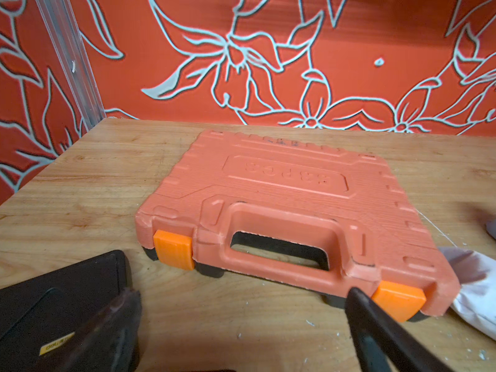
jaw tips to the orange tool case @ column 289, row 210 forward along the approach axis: 10.1 cm
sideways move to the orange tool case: right: 4.4 cm
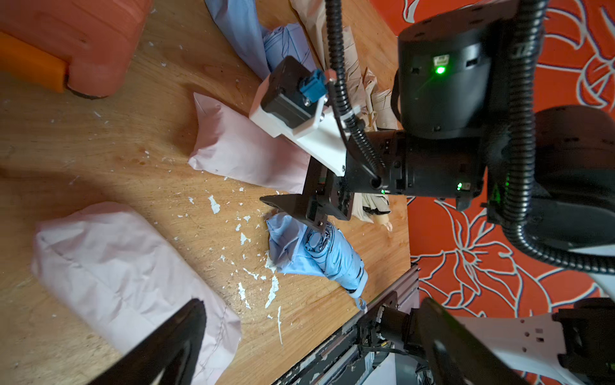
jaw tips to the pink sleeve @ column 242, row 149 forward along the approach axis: 15.0 cm
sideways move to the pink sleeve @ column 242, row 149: left: 7.0 cm
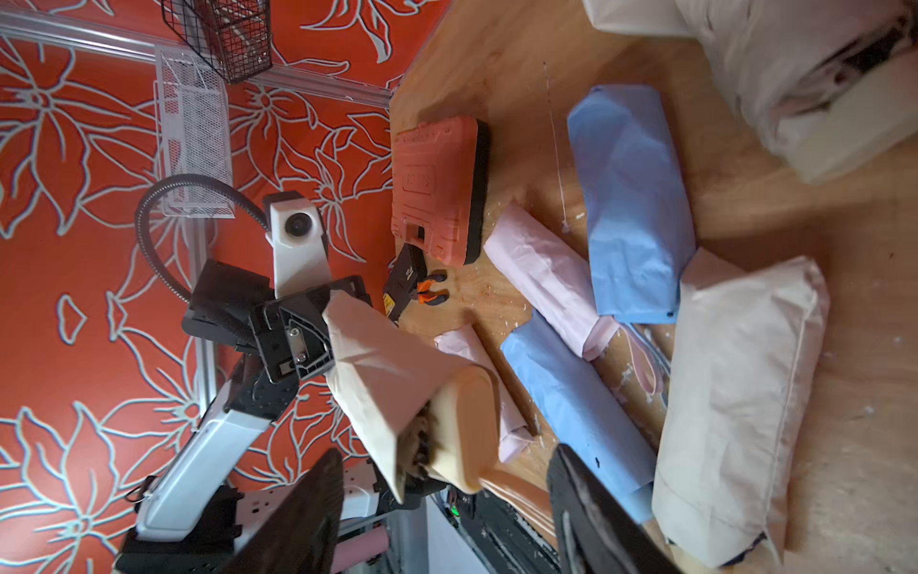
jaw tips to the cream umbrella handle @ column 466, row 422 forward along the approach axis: 3.3 cm
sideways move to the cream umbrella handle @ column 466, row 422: right: 0.7 cm
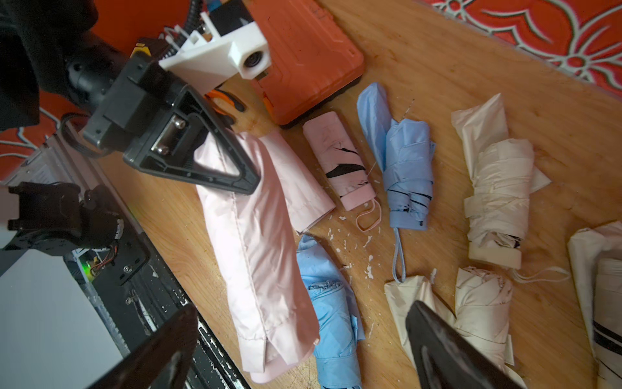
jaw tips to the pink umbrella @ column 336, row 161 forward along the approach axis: 27.6 cm
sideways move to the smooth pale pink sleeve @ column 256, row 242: left: 3.6 cm
